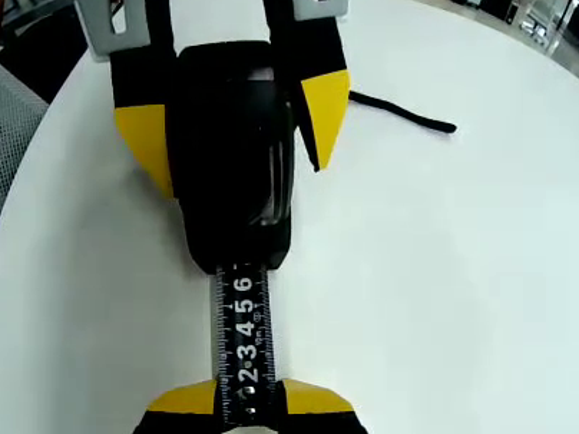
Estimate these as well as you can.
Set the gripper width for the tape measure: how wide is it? The tape measure is roughly 0.9 in across.
